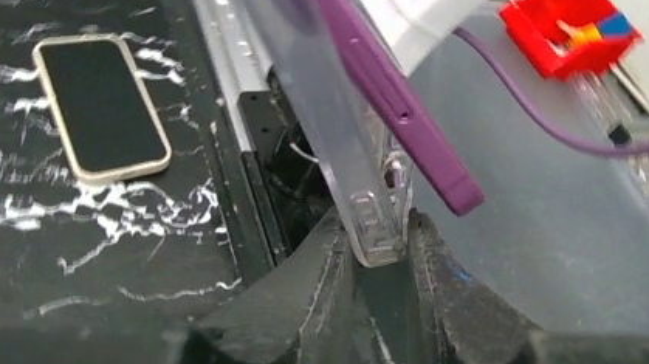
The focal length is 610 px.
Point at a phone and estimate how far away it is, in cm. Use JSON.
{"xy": [104, 112], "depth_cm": 50.7}
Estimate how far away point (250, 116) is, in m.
0.573
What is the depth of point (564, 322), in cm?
57.8
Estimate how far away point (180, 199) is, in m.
0.495
